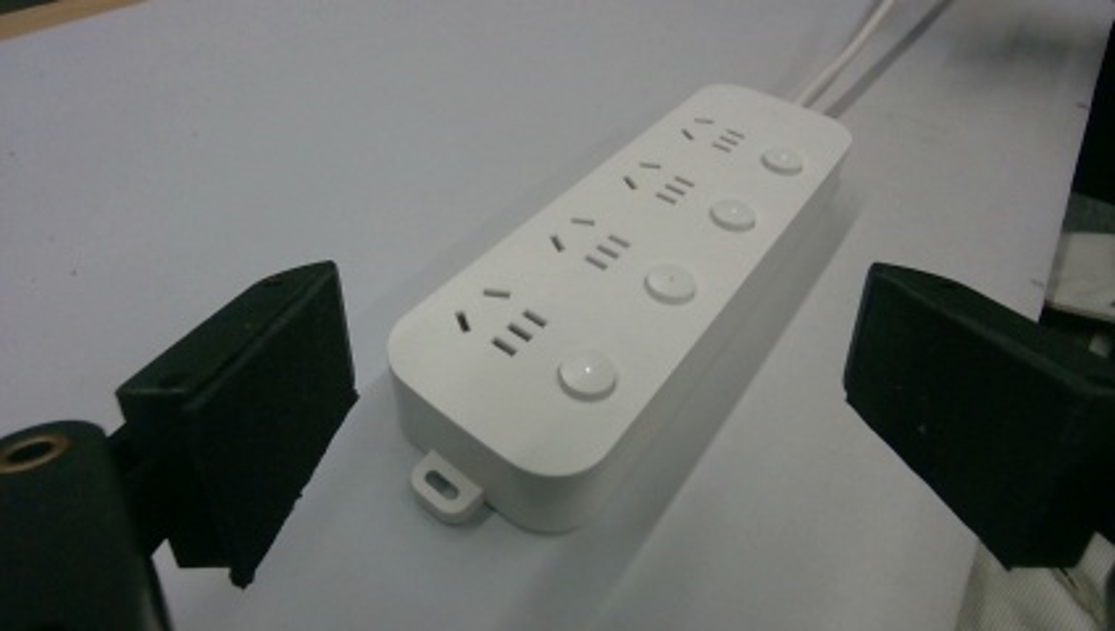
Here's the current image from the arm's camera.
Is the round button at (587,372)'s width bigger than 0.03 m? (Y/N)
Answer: N
